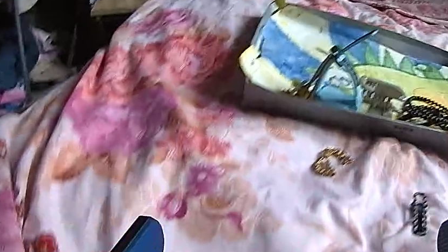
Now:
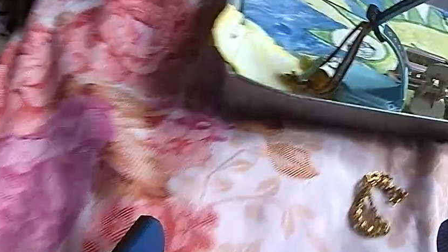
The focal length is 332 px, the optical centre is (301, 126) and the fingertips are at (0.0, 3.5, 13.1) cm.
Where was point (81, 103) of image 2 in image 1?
[155, 91]
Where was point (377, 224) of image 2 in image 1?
[328, 171]
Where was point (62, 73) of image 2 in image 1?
[140, 75]
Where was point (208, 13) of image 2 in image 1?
[238, 51]
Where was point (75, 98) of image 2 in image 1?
[151, 88]
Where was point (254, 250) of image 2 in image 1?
[249, 164]
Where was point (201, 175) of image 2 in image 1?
[225, 129]
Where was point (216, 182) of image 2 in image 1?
[233, 133]
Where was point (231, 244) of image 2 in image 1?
[237, 158]
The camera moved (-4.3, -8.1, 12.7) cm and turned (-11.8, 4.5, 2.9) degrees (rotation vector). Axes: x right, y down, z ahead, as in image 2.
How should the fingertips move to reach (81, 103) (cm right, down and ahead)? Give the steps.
Match in image 1: (155, 91)
Lens distortion: significant, but it mostly cancels in the depth
Corrected for the turn = (155, 91) rotated by (11.8, -4.5, -2.9) degrees = (112, 25)
Shift in y = 25 - 103 = -78 px
Pixels from centre = 25 - 126 = -101 px
Depth = (focal length * move down - pixels from centre * move ahead) / shift = (332 * (-8.1) - (-101) * 12.7) / (-78) = (-2689.2 - (-1282.7)) / (-78) = -1406.5 / (-78) = 18.0 cm
Right of the camera ~ -14.1 cm
Down from the camera ~ -1.5 cm
Offset = (right, down, depth) - fingertips = (-14.1, -1.5, 18.0) - (0.0, 3.5, 13.1) = (-14.1, -5.0, 4.9) cm
Would closing now pinch that exact spot? no
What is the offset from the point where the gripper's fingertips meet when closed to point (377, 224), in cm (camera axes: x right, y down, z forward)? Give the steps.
Match in image 1: (328, 171)
Lens distortion: small
Corrected for the turn = (328, 171) rotated by (11.8, -4.5, -2.9) degrees = (302, 102)
Shift in y = 102 - 224 = -122 px
Pixels from centre = 102 - 126 = -24 px
Depth = (focal length * move down - pixels from centre * move ahead) / shift = (332 * (-8.1) - (-24) * 12.7) / (-122) = (-2689.2 - (-304.8)) / (-122) = -2384.4 / (-122) = 19.5 cm
Right of the camera ~ 4.8 cm
Down from the camera ~ 6.1 cm
Offset = (right, down, depth) - fingertips = (4.8, 6.1, 19.5) - (0.0, 3.5, 13.1) = (4.8, 2.6, 6.4) cm
Would closing now pinch that exact spot? no
